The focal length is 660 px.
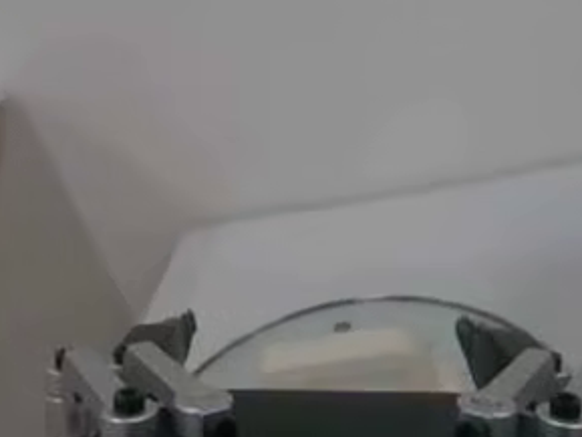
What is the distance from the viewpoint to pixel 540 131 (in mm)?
677

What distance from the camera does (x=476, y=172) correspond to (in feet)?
2.308

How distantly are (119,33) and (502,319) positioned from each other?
0.475 meters

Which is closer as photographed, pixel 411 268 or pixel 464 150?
pixel 411 268

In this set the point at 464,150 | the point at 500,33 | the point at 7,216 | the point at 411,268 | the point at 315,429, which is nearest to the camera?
the point at 315,429

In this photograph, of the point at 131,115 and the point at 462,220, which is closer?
the point at 462,220

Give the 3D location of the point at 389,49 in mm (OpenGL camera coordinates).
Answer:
(101, 172, -662)

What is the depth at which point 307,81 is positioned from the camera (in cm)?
68.7

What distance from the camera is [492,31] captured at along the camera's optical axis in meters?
0.641

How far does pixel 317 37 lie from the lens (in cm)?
66.6

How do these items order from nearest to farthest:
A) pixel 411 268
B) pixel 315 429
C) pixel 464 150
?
pixel 315 429 → pixel 411 268 → pixel 464 150

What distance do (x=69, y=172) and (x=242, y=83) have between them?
237 mm

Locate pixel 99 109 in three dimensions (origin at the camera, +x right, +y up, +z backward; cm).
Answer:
(-21.2, 12.1, -73.3)

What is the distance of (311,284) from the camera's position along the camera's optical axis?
0.601 m

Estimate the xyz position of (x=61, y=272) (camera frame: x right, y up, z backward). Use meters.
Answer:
(-0.285, -0.066, -0.835)

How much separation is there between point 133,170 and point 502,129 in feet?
1.342

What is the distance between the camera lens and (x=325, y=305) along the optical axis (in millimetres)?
558

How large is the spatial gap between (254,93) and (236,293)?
21.8cm

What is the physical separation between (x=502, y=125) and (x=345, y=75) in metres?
0.172

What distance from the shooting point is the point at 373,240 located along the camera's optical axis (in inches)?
25.32

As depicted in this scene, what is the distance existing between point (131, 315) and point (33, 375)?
185 millimetres

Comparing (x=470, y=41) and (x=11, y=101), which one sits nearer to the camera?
(x=470, y=41)

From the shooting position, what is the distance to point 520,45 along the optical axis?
2.109ft
